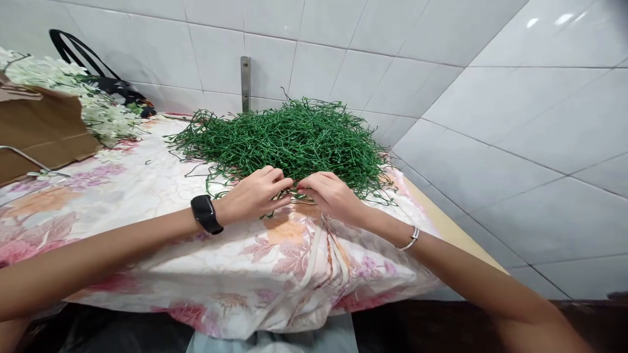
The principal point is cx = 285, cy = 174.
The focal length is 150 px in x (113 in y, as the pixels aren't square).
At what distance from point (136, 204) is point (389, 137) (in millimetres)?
873

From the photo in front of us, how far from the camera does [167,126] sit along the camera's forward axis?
1.681 feet

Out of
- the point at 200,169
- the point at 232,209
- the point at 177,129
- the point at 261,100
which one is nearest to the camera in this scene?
the point at 232,209

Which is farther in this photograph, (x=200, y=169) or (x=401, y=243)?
(x=200, y=169)

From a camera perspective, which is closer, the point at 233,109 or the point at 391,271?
the point at 391,271

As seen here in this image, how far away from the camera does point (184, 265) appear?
0.620ft

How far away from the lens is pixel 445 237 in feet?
0.894

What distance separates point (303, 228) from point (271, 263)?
7.6cm

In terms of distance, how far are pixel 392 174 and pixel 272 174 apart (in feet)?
1.169

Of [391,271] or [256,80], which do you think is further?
[256,80]

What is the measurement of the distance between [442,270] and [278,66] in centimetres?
71.2

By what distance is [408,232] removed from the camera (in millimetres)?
204

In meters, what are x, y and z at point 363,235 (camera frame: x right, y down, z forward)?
(0.127, 0.132, 0.252)

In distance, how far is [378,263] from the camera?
219 millimetres

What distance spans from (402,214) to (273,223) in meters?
0.256

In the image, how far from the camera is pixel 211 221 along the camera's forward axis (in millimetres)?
181

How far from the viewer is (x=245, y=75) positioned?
50.7cm

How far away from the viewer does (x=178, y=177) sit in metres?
0.317

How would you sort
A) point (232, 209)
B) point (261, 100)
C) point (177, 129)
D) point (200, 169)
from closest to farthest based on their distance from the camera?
point (232, 209) < point (200, 169) < point (177, 129) < point (261, 100)

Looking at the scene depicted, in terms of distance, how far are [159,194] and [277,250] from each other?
0.239 meters

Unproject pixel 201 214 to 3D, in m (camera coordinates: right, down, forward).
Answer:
(-0.098, 0.062, 0.180)

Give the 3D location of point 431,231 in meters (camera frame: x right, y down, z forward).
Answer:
(0.262, 0.137, 0.277)

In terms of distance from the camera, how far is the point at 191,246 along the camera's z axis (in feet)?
0.686
